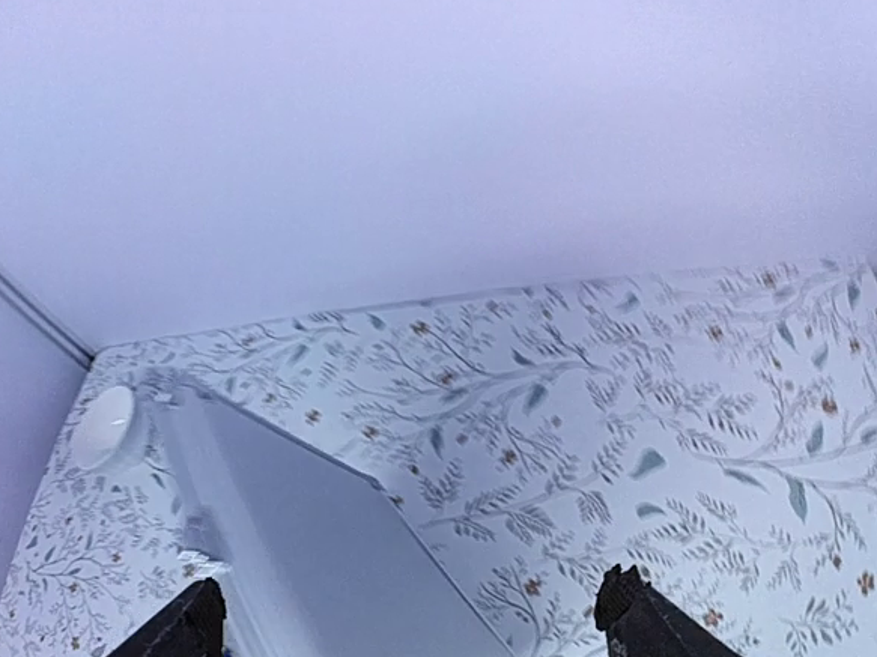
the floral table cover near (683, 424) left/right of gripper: Right.
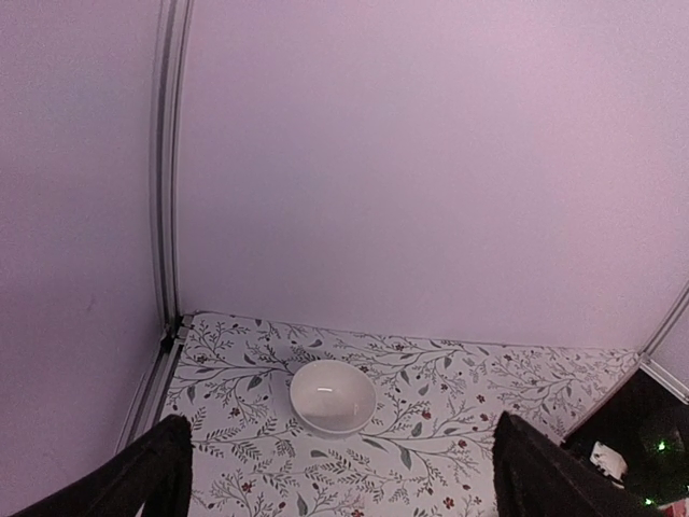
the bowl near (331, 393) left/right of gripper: Left.
